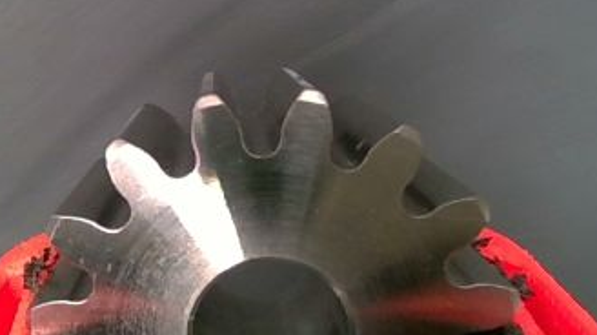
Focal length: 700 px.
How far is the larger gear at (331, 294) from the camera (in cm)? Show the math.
Physical size: about 4.2 cm
Endpoints: (90, 294), (514, 294)
Apparent size = 514 - 90 = 424 px
Depth = focal length * physical size / apparent size = 700 * 4.2 / 424 = 6.9 cm
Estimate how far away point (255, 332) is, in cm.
7.3
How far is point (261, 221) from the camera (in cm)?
6.8
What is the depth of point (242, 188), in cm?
6.8
